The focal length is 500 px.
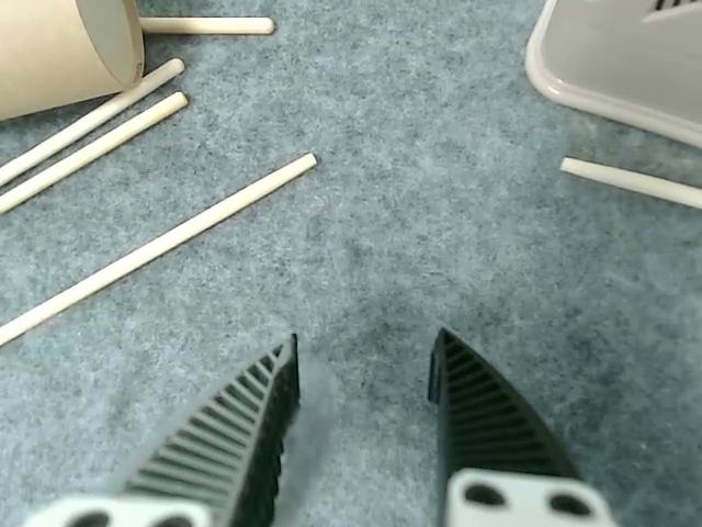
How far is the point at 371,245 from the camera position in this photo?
0.537ft

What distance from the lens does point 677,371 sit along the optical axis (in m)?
0.15

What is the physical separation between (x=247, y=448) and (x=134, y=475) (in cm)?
1.9

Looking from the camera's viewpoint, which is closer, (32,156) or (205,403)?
(205,403)

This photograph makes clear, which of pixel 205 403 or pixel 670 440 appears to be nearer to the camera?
pixel 205 403

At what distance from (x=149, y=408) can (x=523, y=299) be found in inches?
4.91

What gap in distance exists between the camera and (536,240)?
15.9 cm

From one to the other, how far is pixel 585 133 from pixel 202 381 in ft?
0.48

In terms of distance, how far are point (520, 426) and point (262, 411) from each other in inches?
1.92

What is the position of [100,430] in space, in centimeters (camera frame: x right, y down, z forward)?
(-7.8, 5.6, 16.3)

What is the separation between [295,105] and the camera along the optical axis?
0.568ft

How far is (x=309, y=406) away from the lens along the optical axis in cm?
15.8

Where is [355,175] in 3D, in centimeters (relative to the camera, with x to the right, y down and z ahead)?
(0.5, -2.8, 16.8)

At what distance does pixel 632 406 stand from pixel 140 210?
0.554 feet

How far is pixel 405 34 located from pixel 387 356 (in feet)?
0.36

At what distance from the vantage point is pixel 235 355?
0.16 m

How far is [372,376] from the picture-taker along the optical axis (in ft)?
0.52

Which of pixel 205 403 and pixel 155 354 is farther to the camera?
pixel 155 354

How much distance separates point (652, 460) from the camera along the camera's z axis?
148 mm

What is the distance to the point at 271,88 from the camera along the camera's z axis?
175 mm

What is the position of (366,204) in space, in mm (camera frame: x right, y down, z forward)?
(9, -18, 166)
